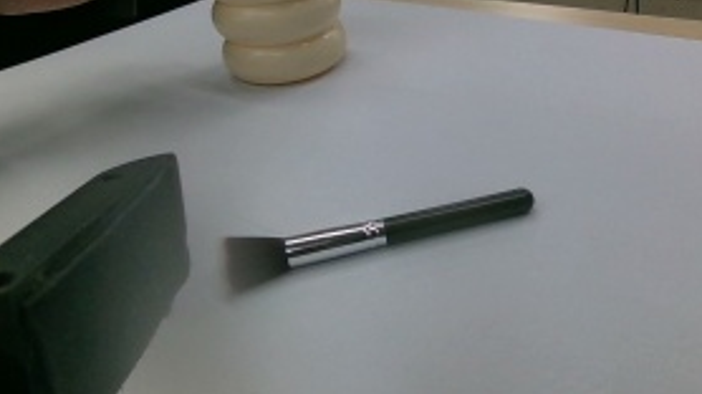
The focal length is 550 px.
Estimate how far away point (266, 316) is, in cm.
22.5
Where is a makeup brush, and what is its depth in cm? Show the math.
Pixel: (268, 256)
Opposite edges: (228, 259), (529, 208)
Size in the image = sqrt((529 - 228)^2 + (259 - 208)^2) = 305 px
Physical size ≈ 14.3 cm
Depth = focal length * physical size / size in the image = 550 * 14.3 / 305 = 25.8 cm
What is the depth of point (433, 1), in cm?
65.3
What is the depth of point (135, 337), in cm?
7.3
